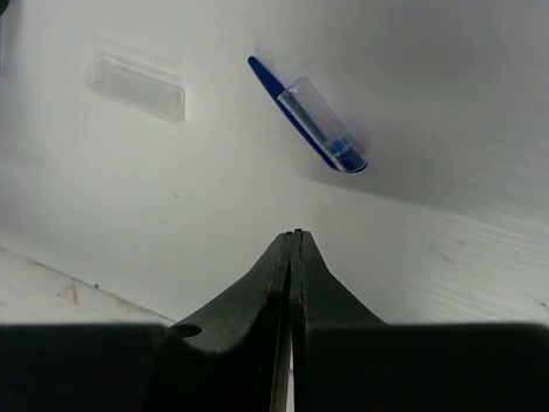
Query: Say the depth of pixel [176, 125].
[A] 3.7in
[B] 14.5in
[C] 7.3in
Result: [C]
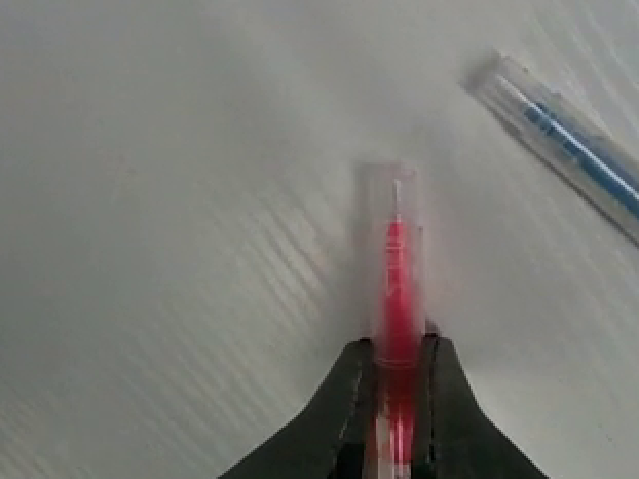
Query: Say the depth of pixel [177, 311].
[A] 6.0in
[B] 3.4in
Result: [A]
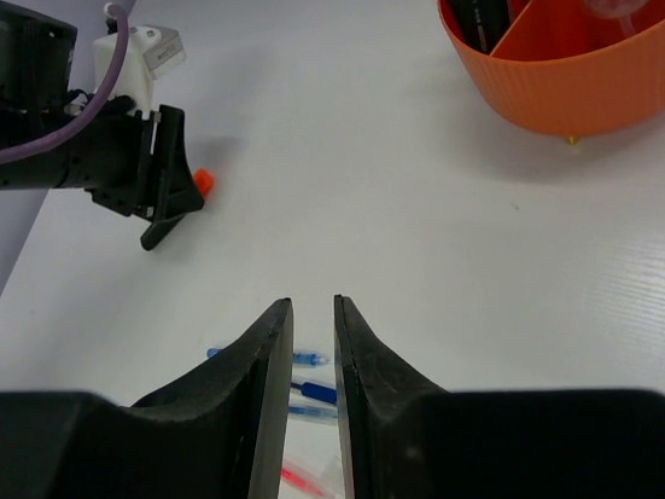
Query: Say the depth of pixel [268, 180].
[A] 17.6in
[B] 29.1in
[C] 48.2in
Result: [A]
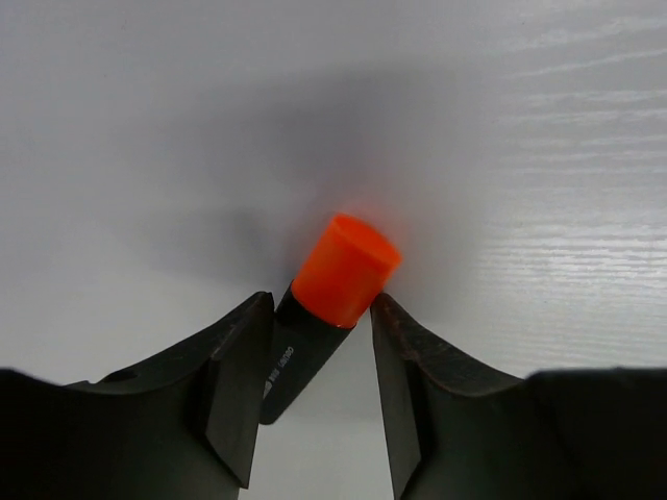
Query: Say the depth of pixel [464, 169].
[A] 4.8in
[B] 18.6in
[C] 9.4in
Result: [A]
